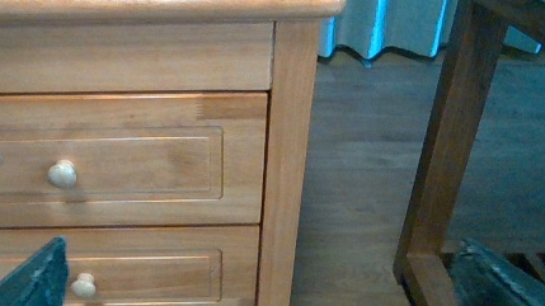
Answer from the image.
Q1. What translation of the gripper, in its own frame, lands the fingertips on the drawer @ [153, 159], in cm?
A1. Left 6.1 cm, down 18.4 cm, forward 32.0 cm.

